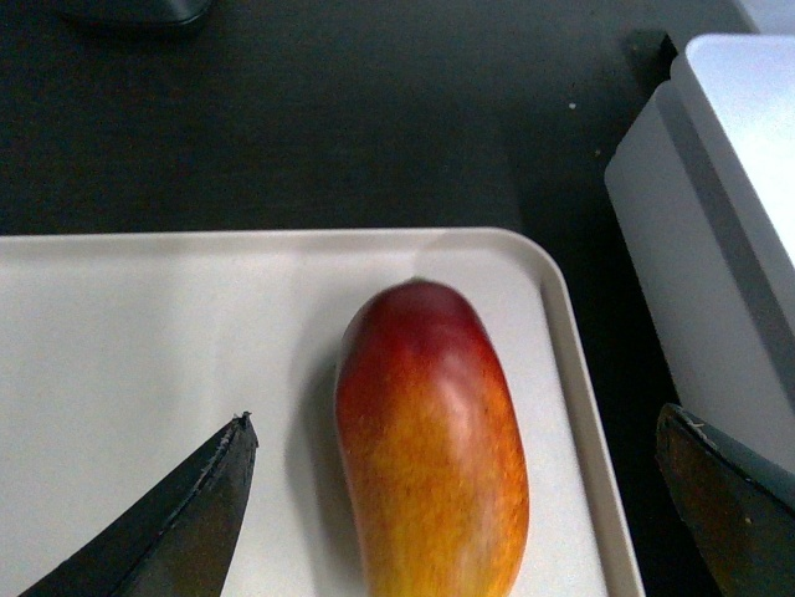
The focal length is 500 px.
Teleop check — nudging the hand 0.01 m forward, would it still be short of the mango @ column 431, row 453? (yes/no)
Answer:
yes
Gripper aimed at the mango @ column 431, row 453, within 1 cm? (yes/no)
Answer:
no
